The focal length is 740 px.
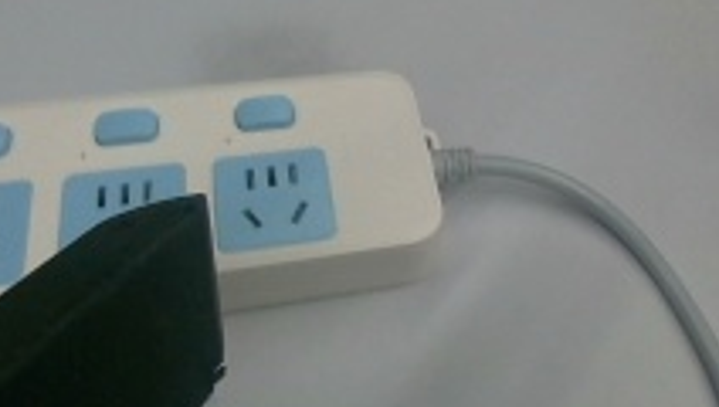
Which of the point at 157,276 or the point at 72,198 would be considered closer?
the point at 157,276

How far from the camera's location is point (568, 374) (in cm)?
23.2

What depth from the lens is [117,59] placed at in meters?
0.304

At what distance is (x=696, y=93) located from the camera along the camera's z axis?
0.966ft

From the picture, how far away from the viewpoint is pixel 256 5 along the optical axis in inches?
12.62

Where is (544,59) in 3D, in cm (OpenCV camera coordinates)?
(7.9, -6.2, 30.5)

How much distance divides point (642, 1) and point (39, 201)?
0.258 meters

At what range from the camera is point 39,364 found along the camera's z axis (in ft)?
0.223

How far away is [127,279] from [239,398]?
6.38 inches

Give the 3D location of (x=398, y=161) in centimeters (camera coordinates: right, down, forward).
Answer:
(1.3, -1.4, 24.2)

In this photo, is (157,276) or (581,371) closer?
(157,276)

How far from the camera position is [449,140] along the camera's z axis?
28.2 centimetres

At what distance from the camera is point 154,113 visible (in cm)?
24.9

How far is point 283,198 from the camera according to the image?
234 millimetres

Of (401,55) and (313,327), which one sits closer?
(313,327)

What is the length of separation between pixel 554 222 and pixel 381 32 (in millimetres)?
112

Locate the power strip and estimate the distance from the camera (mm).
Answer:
(133,188), 236 mm
